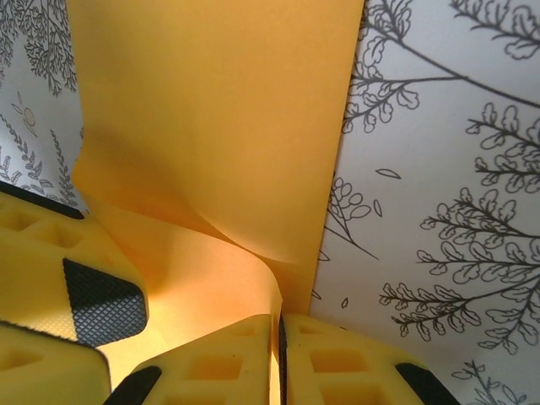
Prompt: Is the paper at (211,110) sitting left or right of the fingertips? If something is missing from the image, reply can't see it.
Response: left

